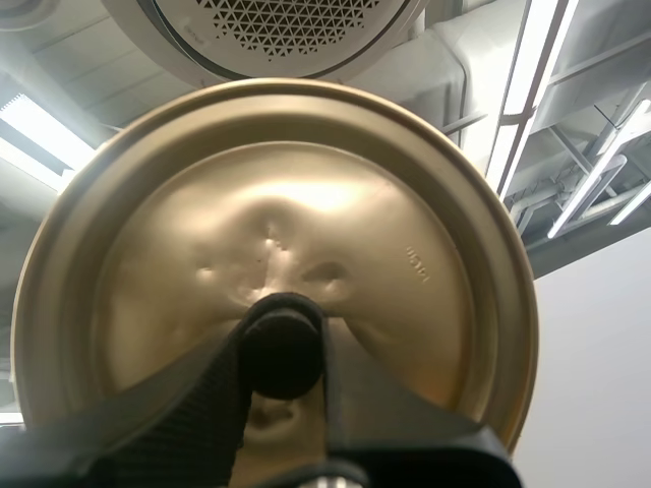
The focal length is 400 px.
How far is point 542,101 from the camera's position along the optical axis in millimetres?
2612

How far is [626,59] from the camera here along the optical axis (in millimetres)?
2412

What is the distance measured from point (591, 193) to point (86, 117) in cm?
510.4

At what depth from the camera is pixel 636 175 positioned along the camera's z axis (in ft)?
15.854

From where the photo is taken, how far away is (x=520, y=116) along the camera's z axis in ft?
7.632

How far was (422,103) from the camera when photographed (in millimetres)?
2365

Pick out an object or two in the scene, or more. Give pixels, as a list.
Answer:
- black knob [283, 342]

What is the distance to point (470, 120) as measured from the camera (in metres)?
2.513

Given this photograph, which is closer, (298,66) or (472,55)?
(298,66)

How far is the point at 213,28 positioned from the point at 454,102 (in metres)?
1.702

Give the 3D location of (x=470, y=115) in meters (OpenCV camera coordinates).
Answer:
(0.881, -0.818, 2.524)

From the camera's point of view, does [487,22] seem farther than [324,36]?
Yes

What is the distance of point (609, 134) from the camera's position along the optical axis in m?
3.759

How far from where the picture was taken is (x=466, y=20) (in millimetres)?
2049

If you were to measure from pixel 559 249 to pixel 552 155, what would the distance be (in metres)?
1.717

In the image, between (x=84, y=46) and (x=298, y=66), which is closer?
(x=298, y=66)

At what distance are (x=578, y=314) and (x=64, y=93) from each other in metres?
2.484

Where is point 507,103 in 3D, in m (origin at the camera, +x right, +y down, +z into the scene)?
(0.978, -0.785, 2.205)
